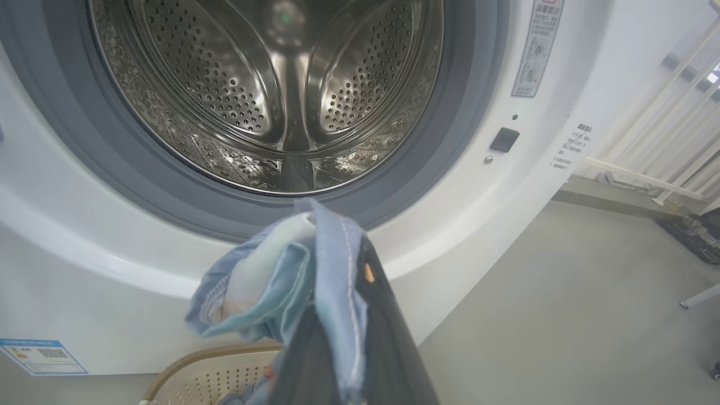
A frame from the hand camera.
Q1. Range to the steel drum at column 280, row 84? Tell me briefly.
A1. Depth: 48.7 centimetres.

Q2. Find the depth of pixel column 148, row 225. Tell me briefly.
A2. Roughly 23.9 centimetres.

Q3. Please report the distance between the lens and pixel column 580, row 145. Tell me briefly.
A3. 24.3 centimetres or so.

